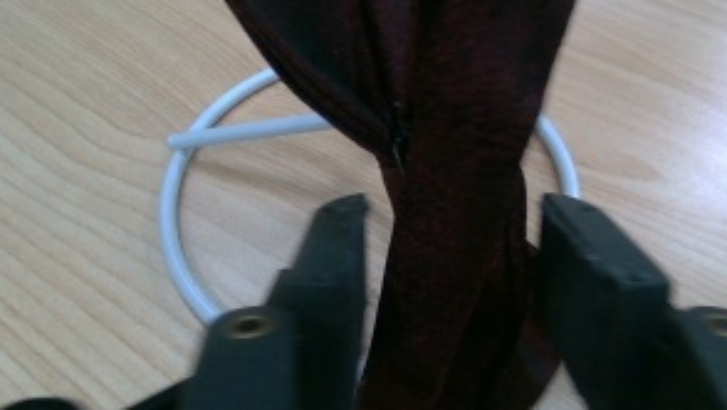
Operator: From this vantage point, how far off is the dark red cloth strap at (x=446, y=164)? In centimetres, please.
Robot: 7.7cm
Operator: How far from the camera would you say the point at (x=616, y=398) is? In centimetres, please.
Robot: 7.4cm
Operator: Is the point at (x=433, y=223) nearer the camera than the point at (x=718, y=62) is? Yes or no?
Robot: yes
Operator: What distance is the point at (x=65, y=332) from the camera at? In centimetres, please.
Robot: 15.5cm
Operator: Can you tell how far the point at (x=569, y=82) is from the camera? In centimetres, please.
Robot: 21.3cm
Operator: What is the distance between the camera and the point at (x=552, y=25)? In centimetres, please.
Robot: 6.9cm
